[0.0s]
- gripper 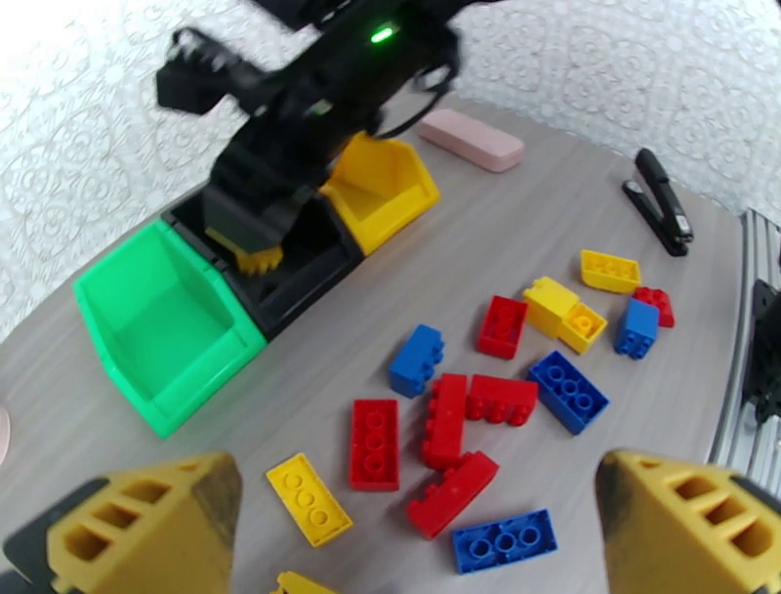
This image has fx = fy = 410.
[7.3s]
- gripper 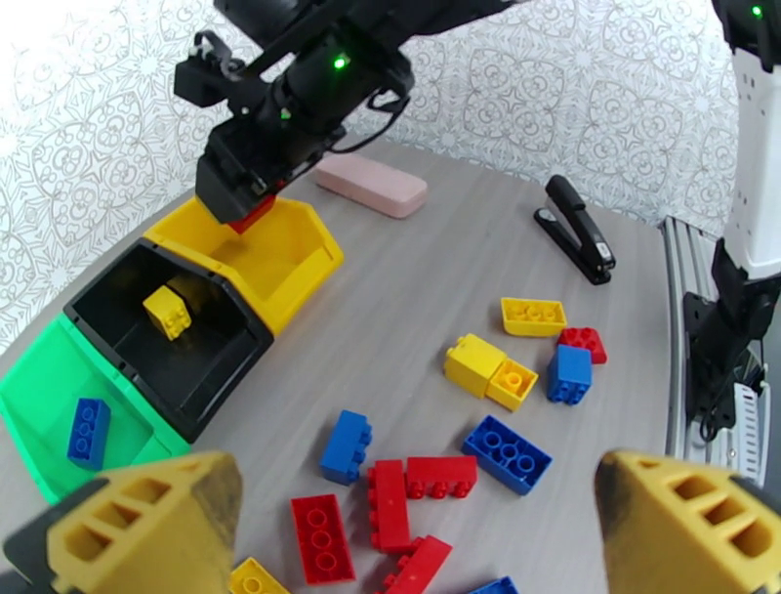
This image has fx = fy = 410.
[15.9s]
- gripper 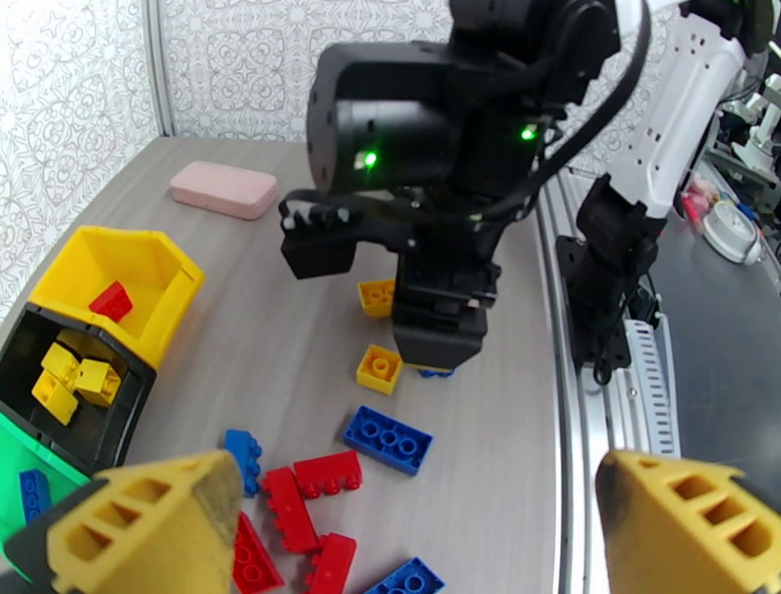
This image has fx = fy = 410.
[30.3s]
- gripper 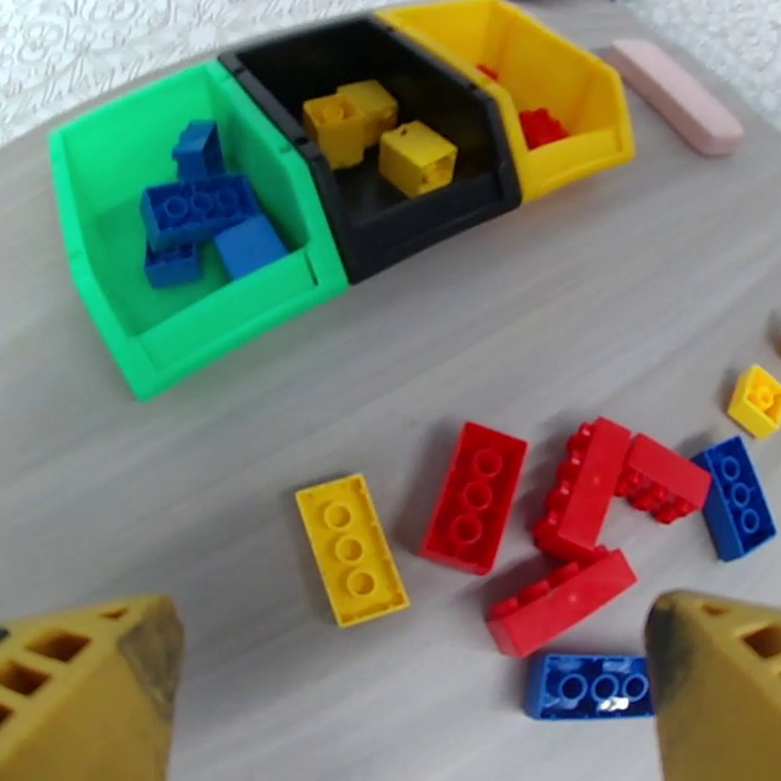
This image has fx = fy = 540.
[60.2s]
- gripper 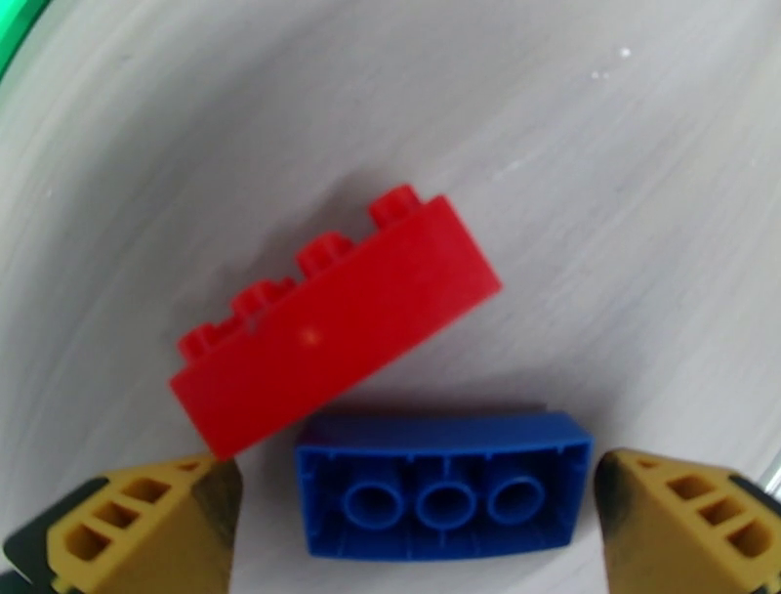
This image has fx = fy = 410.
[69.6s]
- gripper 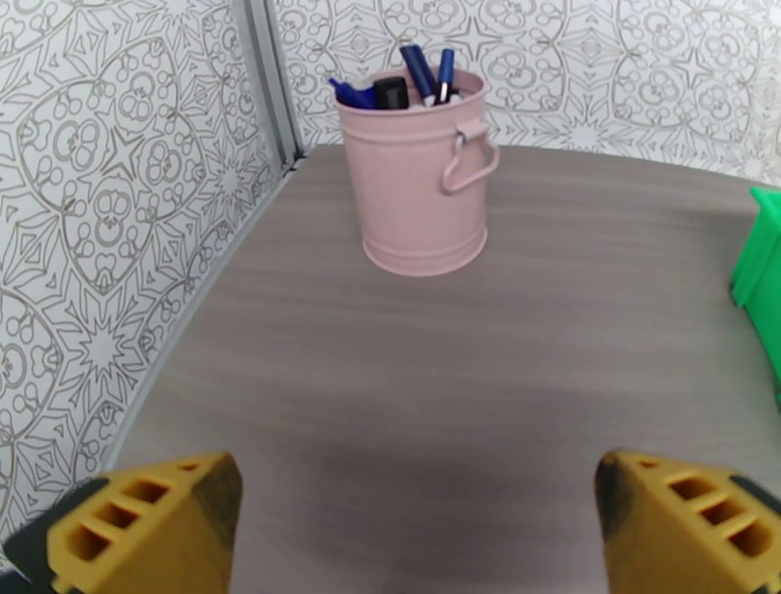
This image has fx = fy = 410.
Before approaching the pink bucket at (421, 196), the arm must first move one centimetre to the right and two centimetres up.
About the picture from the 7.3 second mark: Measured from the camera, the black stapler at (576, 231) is forty-seven centimetres away.
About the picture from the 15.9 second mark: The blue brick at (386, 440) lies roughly twenty-three centimetres from the fingertips.
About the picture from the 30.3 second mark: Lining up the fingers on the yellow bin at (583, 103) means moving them fourteen centimetres to the right and eleven centimetres up.
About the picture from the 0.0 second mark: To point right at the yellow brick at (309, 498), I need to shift seven centimetres to the left and sixteen centimetres down.
